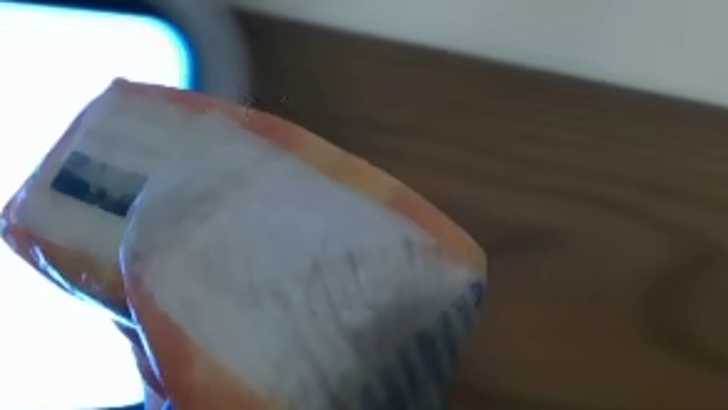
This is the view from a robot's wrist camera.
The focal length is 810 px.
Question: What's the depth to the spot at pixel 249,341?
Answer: 2.9 inches.

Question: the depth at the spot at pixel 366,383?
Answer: 2.8 inches.

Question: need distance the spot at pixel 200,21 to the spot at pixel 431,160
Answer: 5.3 inches.

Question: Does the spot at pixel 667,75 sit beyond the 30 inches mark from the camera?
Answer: No.

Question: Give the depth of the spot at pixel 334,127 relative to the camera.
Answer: 10.2 inches.

